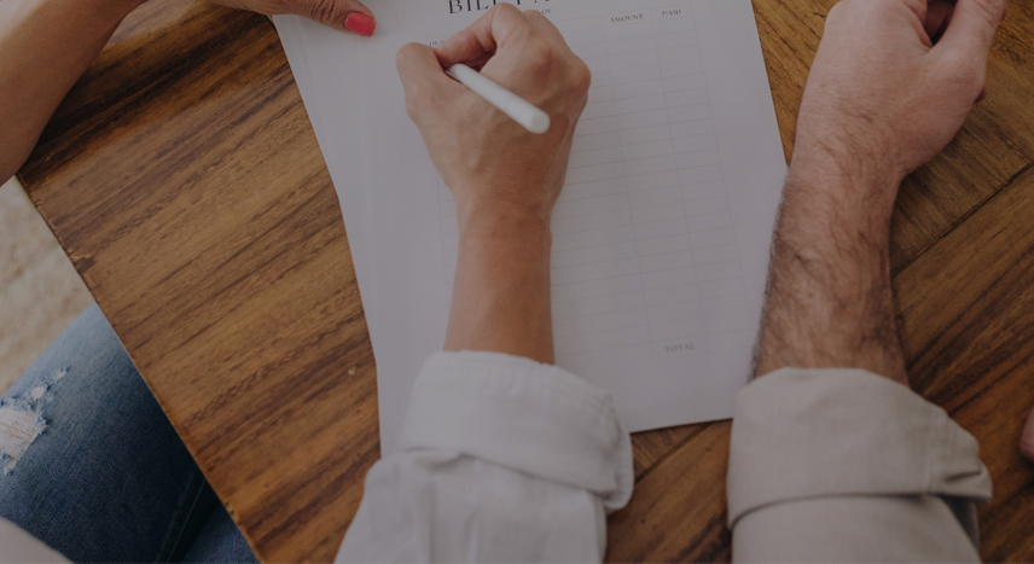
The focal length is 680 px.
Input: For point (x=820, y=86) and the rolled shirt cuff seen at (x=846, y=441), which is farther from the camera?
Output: Point (x=820, y=86), I'd say.
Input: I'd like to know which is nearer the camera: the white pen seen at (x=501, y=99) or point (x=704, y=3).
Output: The nearer one is the white pen seen at (x=501, y=99).
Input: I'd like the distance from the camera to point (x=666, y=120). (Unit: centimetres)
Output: Close to 40.0cm.
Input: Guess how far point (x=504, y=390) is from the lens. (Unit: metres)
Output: Around 0.307m.
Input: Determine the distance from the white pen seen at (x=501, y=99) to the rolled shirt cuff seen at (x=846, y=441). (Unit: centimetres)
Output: Looks like 22.4cm.
